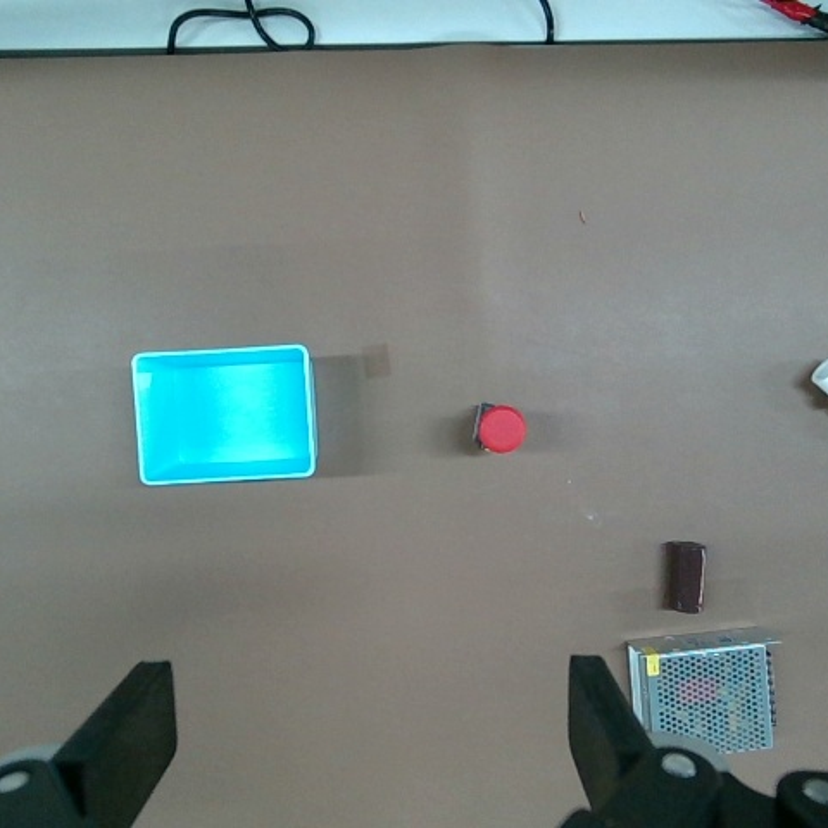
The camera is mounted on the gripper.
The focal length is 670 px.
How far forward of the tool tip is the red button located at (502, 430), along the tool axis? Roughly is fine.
38 cm
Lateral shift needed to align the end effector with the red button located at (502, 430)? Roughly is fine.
right 8 cm
